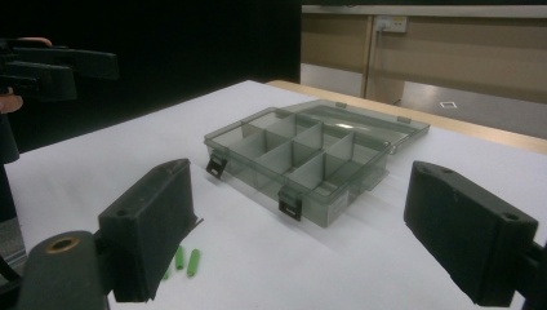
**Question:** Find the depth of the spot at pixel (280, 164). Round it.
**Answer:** 13 inches

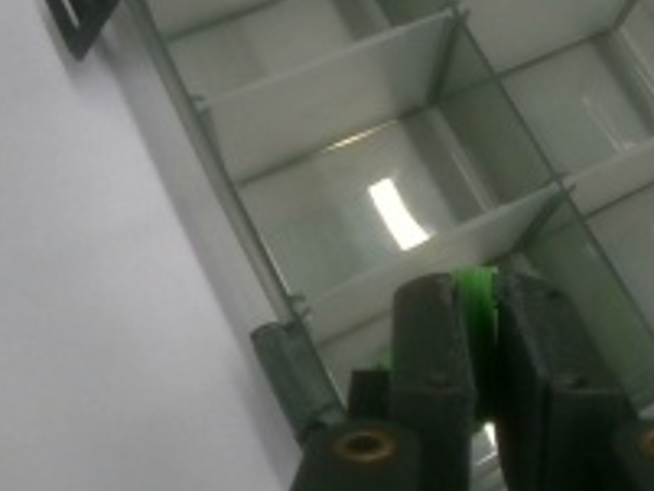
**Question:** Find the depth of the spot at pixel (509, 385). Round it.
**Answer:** 3 inches

